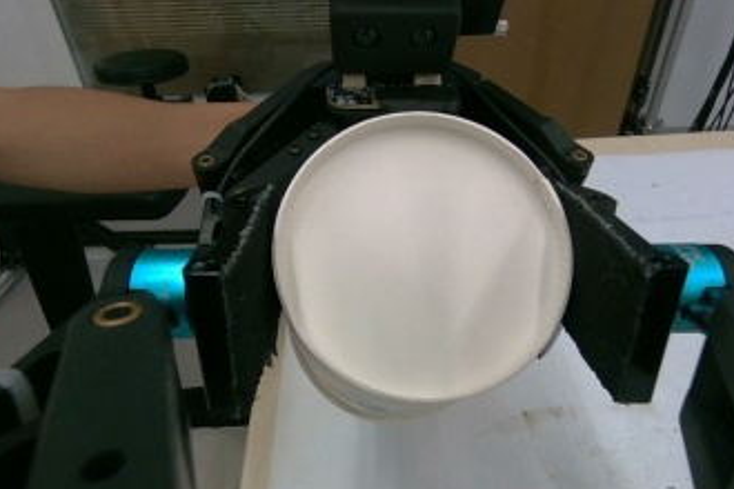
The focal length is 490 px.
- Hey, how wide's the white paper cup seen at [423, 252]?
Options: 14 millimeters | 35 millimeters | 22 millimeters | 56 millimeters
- 56 millimeters
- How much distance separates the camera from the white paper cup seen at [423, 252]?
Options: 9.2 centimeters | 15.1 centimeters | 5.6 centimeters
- 9.2 centimeters
